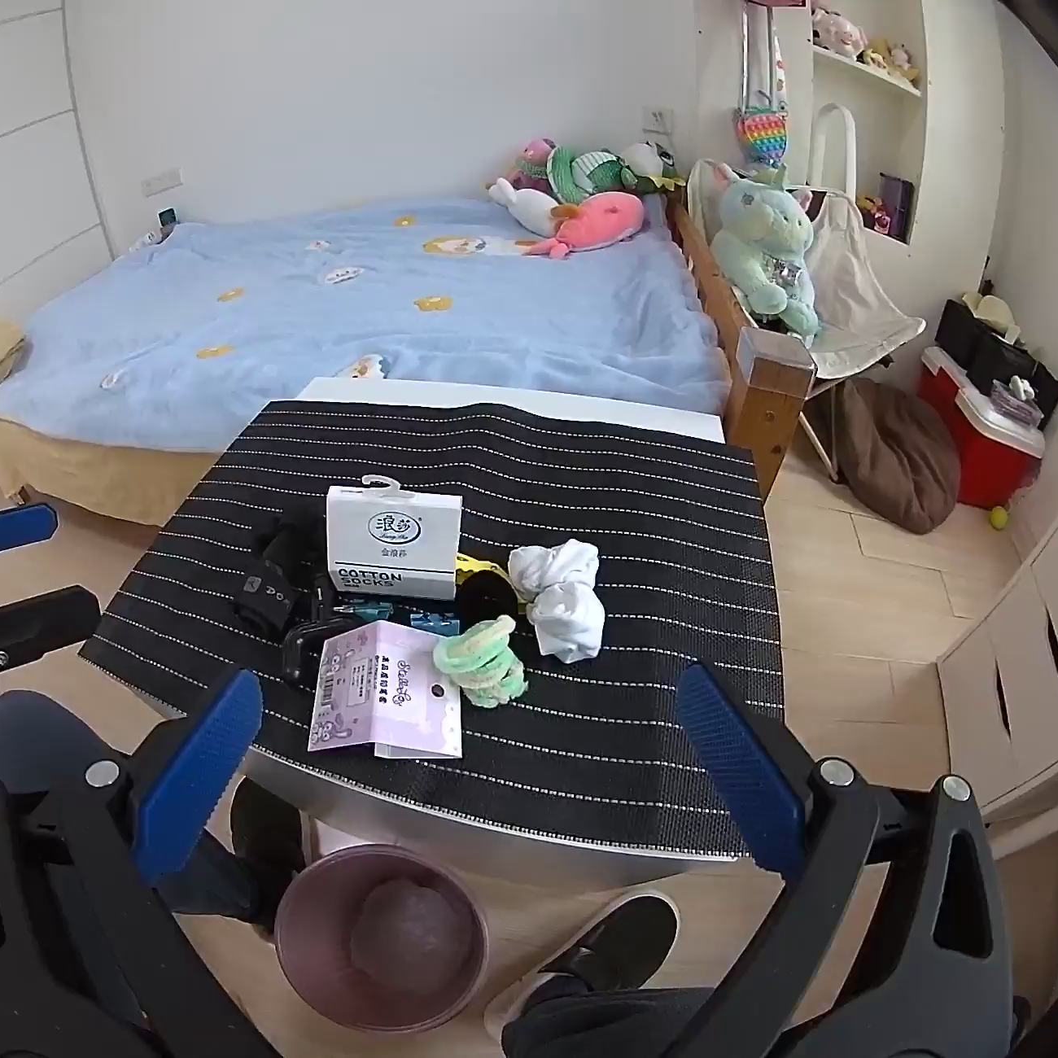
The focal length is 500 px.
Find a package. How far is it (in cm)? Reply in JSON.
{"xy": [391, 541], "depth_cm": 23.9}
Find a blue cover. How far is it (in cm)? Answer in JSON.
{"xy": [170, 347], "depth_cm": 74.6}
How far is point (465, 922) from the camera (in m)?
0.474
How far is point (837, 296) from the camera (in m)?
0.912
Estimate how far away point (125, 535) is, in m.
1.030
